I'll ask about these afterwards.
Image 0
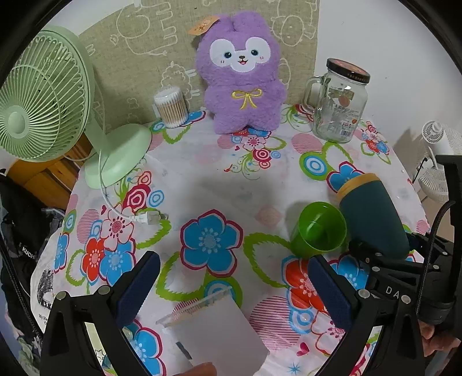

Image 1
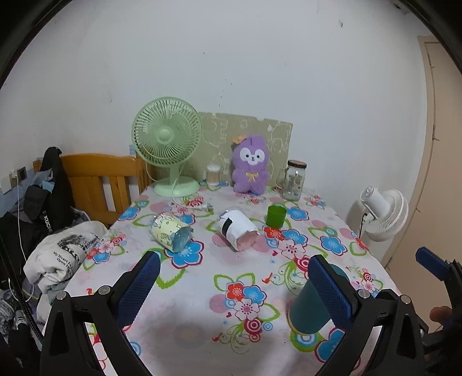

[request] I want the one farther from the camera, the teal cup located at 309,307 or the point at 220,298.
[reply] the point at 220,298
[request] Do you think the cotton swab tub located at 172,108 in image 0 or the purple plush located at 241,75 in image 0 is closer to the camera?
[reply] the purple plush
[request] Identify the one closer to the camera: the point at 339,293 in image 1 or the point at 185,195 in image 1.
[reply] the point at 339,293 in image 1
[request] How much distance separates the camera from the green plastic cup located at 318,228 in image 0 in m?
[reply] 0.192 meters
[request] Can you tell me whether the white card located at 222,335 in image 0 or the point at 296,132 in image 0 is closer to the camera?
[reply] the white card located at 222,335 in image 0
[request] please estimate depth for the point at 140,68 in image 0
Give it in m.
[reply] 0.240 meters
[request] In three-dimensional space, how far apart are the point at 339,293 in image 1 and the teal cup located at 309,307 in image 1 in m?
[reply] 0.150 meters
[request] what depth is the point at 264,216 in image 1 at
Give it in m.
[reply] 0.523 meters
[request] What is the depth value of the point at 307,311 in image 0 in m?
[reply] 0.153 meters
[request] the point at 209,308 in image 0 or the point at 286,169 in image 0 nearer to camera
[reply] the point at 209,308 in image 0
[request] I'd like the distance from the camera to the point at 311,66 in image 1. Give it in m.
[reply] 0.541 meters
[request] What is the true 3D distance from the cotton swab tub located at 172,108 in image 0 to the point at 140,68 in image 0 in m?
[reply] 0.119 meters
